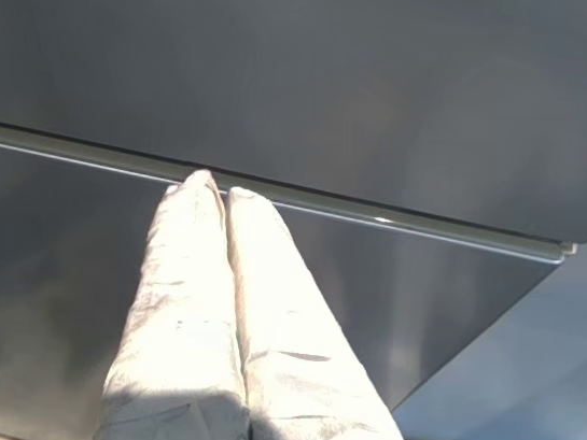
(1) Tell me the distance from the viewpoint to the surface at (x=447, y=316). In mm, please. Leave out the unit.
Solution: 316
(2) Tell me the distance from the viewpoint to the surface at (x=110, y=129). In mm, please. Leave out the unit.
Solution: 231
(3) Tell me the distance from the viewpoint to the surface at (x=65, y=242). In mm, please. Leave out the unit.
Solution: 305
